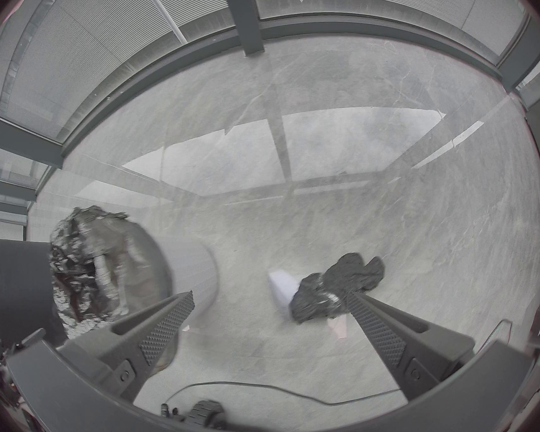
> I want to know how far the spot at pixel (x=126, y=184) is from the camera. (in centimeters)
41.7 centimeters
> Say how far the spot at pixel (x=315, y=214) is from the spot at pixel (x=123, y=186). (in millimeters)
585 millimeters
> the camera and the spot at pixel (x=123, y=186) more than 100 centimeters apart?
no
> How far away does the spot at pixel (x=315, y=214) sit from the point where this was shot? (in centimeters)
31.5 centimeters
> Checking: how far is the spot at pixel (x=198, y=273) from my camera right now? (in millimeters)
254 millimeters
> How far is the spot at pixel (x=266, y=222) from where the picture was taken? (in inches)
13.0 inches
